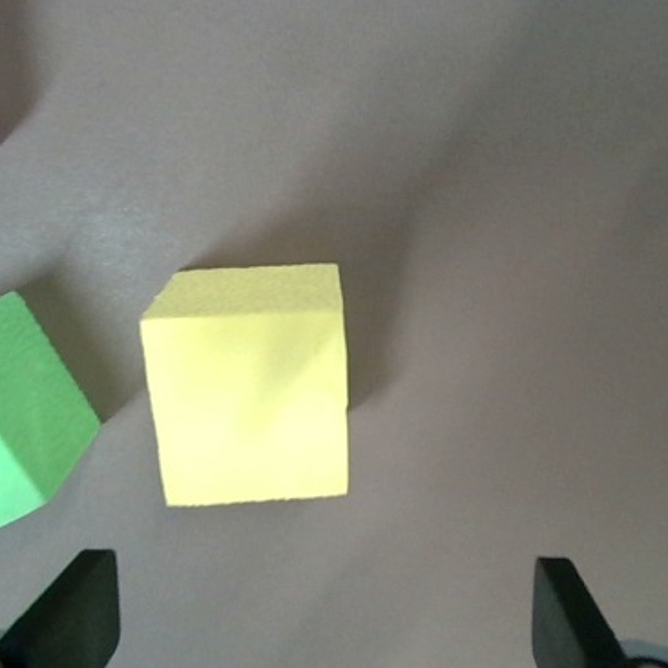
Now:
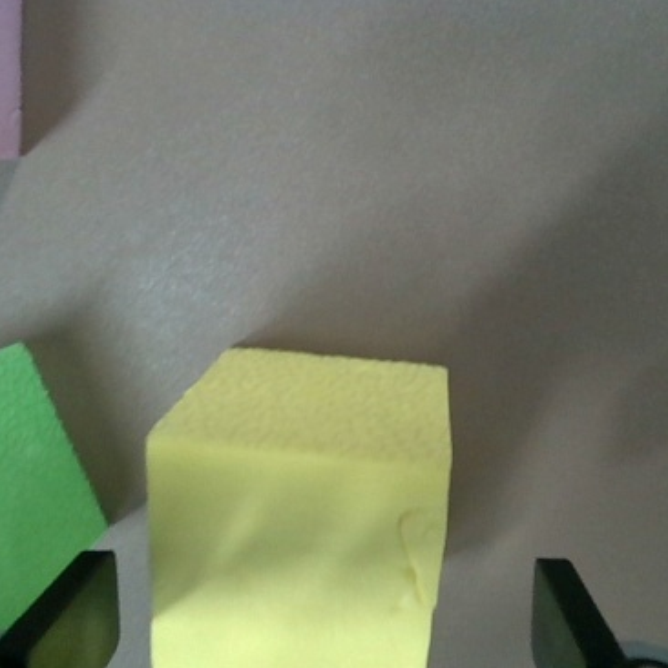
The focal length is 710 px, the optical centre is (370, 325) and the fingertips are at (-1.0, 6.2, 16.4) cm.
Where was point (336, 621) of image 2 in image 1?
[283, 428]
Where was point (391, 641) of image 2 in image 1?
[322, 434]
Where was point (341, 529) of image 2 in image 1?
[278, 363]
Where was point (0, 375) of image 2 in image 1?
[7, 313]
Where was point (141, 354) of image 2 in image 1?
[110, 287]
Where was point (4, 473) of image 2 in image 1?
[26, 381]
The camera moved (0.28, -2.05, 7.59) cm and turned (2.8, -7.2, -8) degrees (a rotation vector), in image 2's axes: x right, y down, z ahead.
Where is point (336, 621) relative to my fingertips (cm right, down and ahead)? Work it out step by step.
Match in image 1: (283, 428)
Lens distortion: small
Corrected for the turn = (283, 428) rotated by (-2.8, 7.2, 8) degrees = (356, 456)
Disparity in y = 456 − 621 = -165 px
Pixels from centre = 456 − 325 = 131 px
Depth = (focal length × move down − pixels from centre × move ahead) / disparity = (710 × (-2.05) − 131 × 7.59) / (-165) = (-1455.5 − 994.29) / (-165) = -2449.79 / (-165) = 14.8 cm
Right of the camera = (x − centre x) × depth / focal length = (336 − 370) × 14.8 / 710 = -0.7 cm
Down from the camera = (y − centre y) × depth / focal length = (621 − 325) × 14.8 / 710 = 6.2 cm
From the fingertips = (right, down, depth) − fingertips = (-0.7, 6.2, 14.8) − (-1.0, 6.2, 16.4) = (0.3, 0.0, -1.6) cm
Between the fingers? yes
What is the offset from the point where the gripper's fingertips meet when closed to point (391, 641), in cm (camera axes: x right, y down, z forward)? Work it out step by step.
Match in image 1: (322, 434)
Lens distortion: small
Corrected for the turn = (322, 434) rotated by (-2.8, 7.2, 8) degrees = (394, 468)
Disparity in y = 468 − 641 = -173 px
Pixels from centre = 468 − 325 = 143 px
Depth = (focal length × move down − pixels from centre × move ahead) / disparity = (710 × (-2.05) − 143 × 7.59) / (-173) = (-1455.5 − 1085.37) / (-173) = -2540.87 / (-173) = 14.7 cm
Right of the camera = (x − centre x) × depth / focal length = (391 − 370) × 14.7 / 710 = 0.4 cm
Down from the camera = (y − centre y) × depth / focal length = (641 − 325) × 14.7 / 710 = 6.5 cm
From the fingertips = (right, down, depth) − fingertips = (0.4, 6.5, 14.7) − (-1.0, 6.2, 16.4) = (1.4, 0.3, -1.7) cm
Between the fingers? yes
